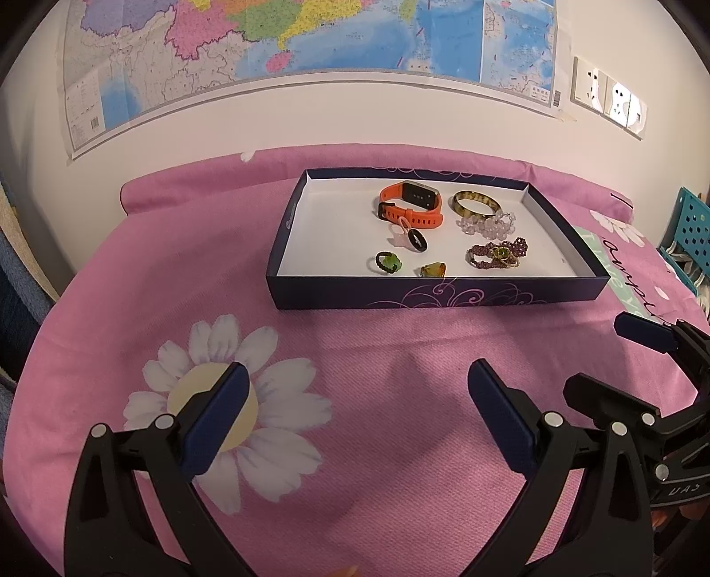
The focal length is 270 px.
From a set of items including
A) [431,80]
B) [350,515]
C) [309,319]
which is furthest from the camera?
[431,80]

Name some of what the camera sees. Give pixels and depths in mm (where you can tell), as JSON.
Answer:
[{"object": "pink cloth", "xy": [377, 444], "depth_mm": 124}, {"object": "bangle", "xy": [476, 205]}]

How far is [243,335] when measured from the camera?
17.1cm

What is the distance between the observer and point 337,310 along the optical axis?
0.189m

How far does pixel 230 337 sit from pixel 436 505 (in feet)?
0.530

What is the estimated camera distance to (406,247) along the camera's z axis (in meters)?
0.236

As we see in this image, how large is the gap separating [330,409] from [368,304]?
75mm

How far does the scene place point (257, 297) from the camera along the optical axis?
0.196 m

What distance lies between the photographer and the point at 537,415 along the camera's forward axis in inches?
2.58

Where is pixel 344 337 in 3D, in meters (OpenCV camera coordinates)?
(-0.008, 0.033, 0.173)

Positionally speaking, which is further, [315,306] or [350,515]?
[315,306]

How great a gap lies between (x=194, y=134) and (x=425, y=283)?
15.85 inches

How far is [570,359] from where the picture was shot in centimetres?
15.2

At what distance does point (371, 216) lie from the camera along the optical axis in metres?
0.270

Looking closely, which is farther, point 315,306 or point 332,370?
point 315,306

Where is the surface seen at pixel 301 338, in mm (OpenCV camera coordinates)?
(-36, 34, 171)

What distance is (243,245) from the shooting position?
0.241 meters

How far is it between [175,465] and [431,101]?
0.423 m
